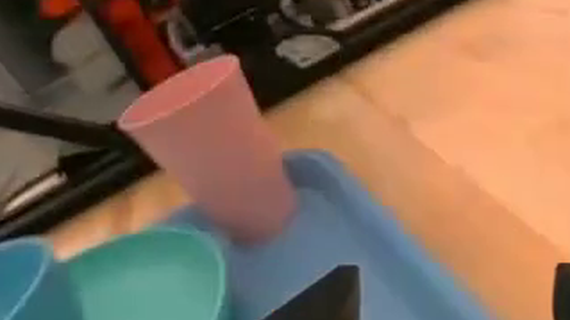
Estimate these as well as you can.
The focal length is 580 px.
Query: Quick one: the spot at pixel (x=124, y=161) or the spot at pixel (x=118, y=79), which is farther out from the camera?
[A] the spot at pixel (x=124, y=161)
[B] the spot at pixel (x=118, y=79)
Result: [B]
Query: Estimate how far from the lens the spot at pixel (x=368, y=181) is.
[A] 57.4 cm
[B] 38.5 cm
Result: [B]
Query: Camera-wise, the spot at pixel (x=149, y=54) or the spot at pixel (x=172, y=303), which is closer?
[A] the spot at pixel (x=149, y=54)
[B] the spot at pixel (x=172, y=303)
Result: [B]
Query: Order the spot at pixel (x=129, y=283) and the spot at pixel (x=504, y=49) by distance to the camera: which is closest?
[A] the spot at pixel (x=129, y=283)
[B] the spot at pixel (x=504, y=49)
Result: [A]
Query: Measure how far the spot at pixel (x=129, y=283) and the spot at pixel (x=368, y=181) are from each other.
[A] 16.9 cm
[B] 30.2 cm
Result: [A]
